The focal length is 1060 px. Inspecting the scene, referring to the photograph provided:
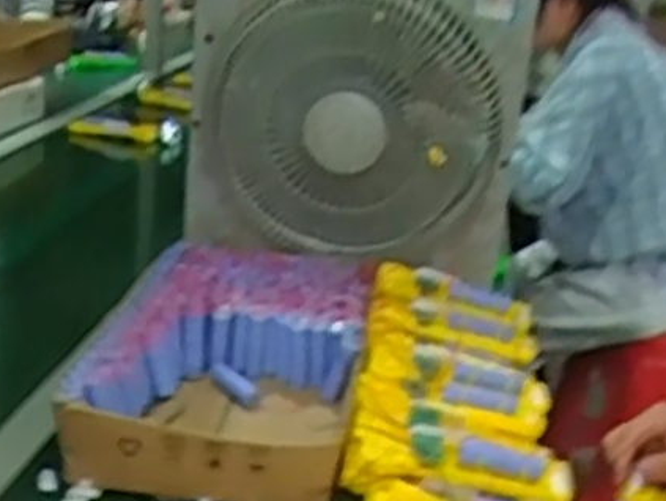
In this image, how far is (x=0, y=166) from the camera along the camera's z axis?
1.994 metres

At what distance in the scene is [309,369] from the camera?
39.08 inches

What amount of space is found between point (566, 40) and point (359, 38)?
86.6 centimetres

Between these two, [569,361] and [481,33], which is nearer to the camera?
[481,33]

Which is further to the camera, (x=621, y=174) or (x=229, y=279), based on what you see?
(x=621, y=174)

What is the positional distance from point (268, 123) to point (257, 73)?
0.054 metres

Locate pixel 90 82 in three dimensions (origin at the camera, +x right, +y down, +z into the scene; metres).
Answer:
(-0.571, -0.395, 2.464)

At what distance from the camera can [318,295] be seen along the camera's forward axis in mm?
1066

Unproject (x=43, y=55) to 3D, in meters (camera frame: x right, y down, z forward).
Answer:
(-0.539, -0.362, 1.944)

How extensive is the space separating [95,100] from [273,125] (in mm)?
1477

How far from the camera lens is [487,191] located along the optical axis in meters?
1.134

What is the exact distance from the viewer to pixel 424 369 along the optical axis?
94.9cm

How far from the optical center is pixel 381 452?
807 mm

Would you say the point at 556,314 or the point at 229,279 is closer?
the point at 229,279

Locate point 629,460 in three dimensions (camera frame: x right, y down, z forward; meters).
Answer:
(0.270, 0.192, 0.977)

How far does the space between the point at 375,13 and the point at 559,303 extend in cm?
119.0

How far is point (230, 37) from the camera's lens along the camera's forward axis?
1098 millimetres

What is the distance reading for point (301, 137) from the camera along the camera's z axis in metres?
1.102

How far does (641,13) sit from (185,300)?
3.529 ft

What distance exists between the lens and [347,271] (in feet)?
3.542

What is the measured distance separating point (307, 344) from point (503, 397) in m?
0.188

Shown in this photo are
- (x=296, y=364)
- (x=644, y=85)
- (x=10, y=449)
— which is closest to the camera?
(x=10, y=449)

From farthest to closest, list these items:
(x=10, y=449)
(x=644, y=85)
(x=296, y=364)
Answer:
(x=644, y=85) → (x=296, y=364) → (x=10, y=449)
